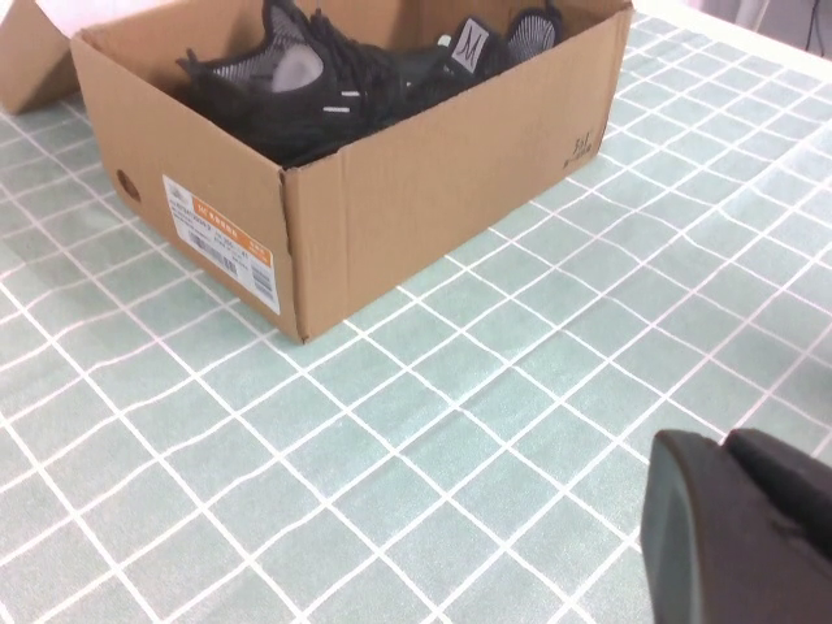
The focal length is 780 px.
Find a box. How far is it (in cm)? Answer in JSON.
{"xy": [429, 182], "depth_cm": 46.2}
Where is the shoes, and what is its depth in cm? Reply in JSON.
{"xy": [326, 85], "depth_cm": 51.1}
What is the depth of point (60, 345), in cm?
45.2
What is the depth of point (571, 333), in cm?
46.1
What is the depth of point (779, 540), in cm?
8.0
